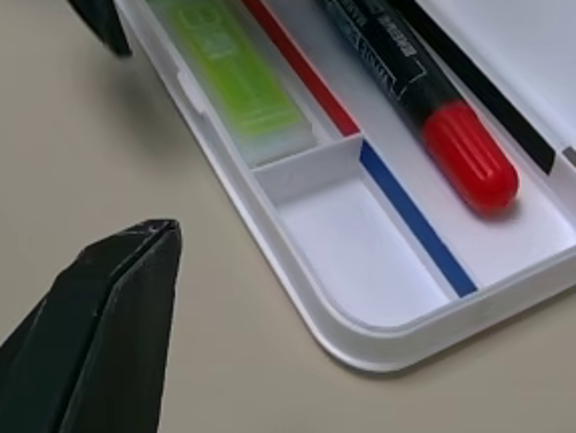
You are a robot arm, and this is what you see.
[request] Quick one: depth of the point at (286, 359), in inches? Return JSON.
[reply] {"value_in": 7.5}
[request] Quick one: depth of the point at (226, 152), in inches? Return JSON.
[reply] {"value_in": 8.7}
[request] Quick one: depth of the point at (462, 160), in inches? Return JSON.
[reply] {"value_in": 8.6}
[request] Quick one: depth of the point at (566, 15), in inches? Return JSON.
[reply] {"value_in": 9.0}
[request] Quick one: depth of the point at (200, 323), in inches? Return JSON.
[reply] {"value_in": 7.7}
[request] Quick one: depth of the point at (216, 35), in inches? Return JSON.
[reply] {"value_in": 9.8}
